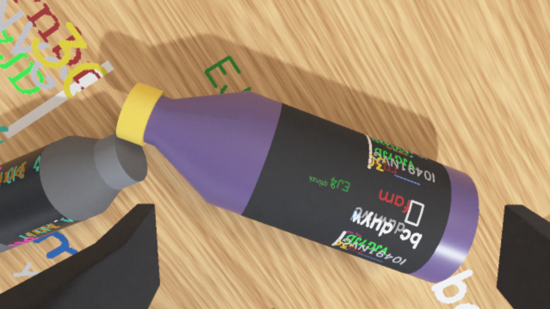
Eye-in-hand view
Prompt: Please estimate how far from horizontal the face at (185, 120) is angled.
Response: about 45°

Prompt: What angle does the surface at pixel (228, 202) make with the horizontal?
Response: about 33°

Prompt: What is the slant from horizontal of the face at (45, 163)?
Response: about 49°

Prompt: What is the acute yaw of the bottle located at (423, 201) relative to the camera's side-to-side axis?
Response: about 21°

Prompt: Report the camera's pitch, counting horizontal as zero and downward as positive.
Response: about 67°

